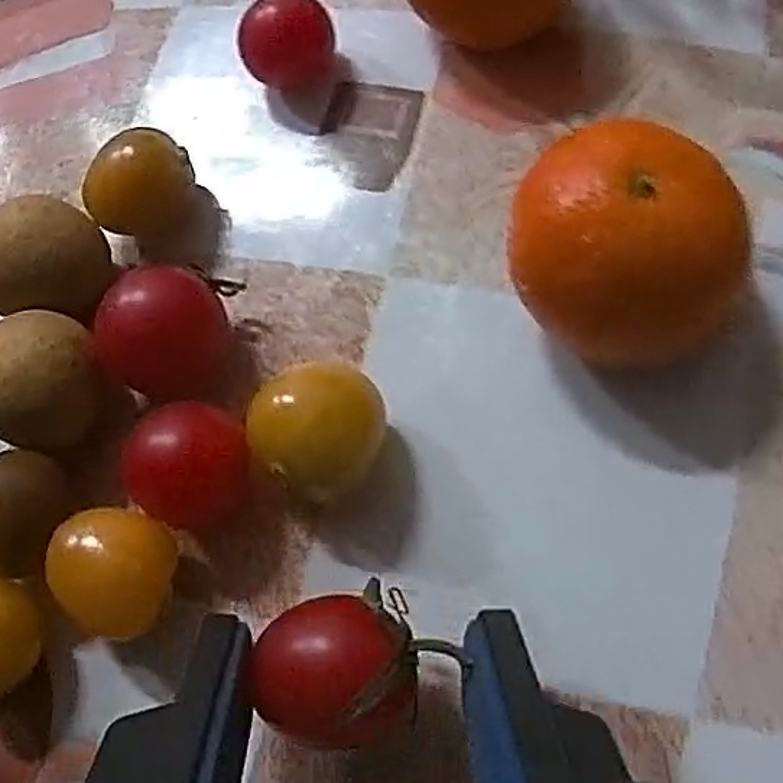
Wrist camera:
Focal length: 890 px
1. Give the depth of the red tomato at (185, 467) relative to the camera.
I'd estimate 13.5 cm.
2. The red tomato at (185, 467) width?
2.1 cm, roughly.
